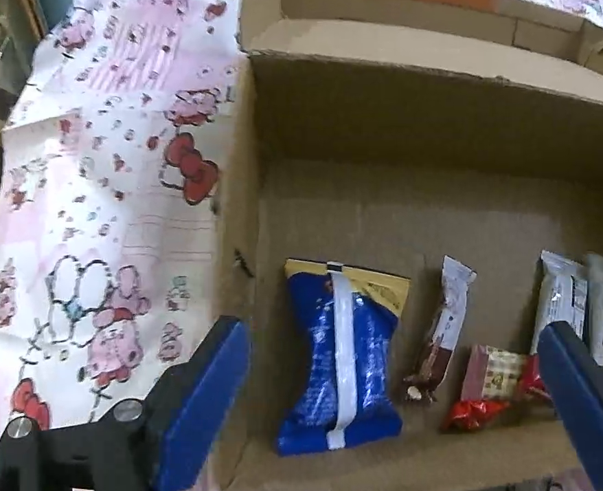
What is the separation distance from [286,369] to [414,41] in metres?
0.21

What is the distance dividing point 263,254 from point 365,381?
0.10 m

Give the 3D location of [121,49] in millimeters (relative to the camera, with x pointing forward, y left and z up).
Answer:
(379, 196, 193)

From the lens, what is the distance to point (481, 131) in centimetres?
22.0

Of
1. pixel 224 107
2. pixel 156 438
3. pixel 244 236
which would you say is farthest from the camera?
pixel 224 107

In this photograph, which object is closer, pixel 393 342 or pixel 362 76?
pixel 362 76

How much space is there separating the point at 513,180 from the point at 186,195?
0.772ft

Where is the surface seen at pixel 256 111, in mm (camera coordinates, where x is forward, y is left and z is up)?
(211, 25, 68)

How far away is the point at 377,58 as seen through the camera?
0.18 metres

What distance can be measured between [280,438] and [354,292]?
85 mm

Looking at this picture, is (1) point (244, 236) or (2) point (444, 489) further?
(1) point (244, 236)

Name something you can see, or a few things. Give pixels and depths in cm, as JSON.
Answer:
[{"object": "bedsheet", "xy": [115, 156], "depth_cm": 30.9}, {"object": "cardboard box", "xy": [459, 115], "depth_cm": 20.7}]

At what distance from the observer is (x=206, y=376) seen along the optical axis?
0.301ft

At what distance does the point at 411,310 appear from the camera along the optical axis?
0.25 metres

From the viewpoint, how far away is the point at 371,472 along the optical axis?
0.16m

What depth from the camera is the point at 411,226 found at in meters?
0.26

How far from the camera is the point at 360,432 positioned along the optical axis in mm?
205

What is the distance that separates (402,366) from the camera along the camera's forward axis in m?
0.24
